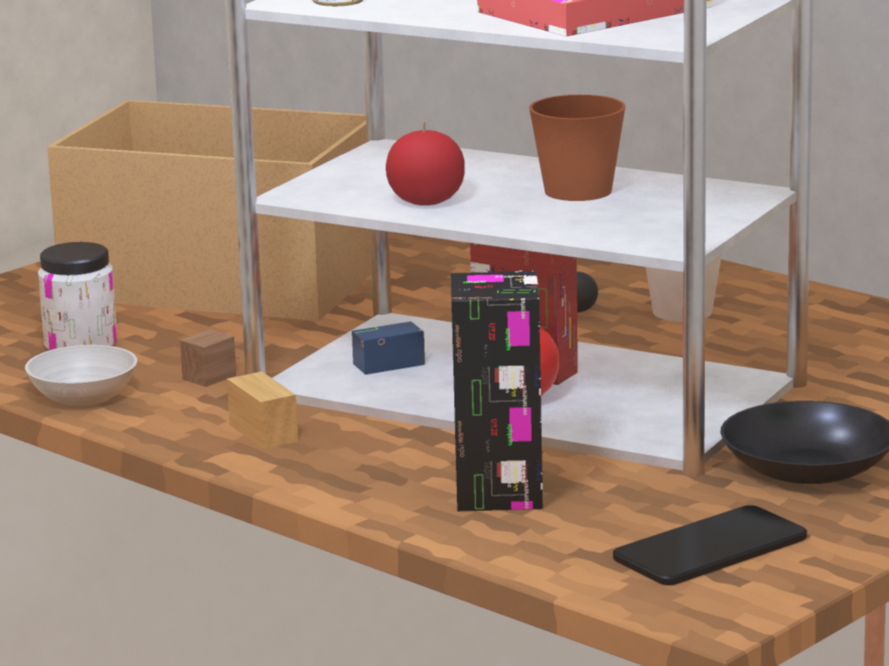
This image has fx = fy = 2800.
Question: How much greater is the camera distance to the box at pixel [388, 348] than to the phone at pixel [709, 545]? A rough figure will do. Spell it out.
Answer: forty-one centimetres

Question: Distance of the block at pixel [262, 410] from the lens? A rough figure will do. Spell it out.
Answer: two hundred fifty-eight centimetres

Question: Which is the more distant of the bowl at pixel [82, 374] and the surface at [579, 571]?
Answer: the bowl at pixel [82, 374]

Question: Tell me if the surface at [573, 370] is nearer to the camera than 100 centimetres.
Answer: no

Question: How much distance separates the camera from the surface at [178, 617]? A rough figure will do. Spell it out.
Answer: four hundred thirty-three centimetres

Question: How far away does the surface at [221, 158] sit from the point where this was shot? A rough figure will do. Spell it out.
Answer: two hundred ninety centimetres

